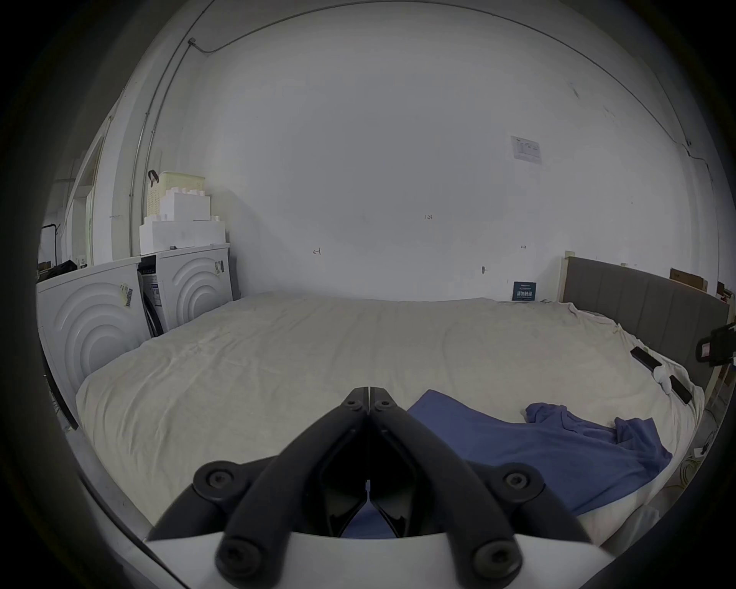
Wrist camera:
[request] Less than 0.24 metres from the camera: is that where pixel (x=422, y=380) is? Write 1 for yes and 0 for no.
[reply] 0
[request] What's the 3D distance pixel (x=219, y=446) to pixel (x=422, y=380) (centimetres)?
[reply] 44.0 centimetres
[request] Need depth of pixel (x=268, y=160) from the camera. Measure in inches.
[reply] 45.1 inches
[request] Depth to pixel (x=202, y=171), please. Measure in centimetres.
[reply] 121.5 centimetres
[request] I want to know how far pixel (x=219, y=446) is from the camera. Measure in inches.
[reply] 9.9 inches
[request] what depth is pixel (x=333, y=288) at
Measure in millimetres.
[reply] 1285 millimetres
